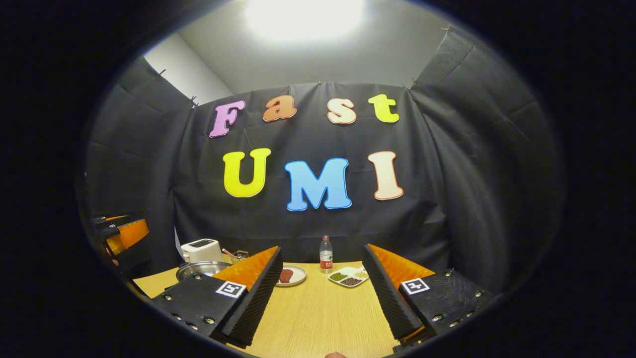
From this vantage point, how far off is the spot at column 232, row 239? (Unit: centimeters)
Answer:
79 cm.
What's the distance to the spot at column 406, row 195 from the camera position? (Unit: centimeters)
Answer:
77 cm.
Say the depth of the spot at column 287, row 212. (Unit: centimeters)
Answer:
83 cm.
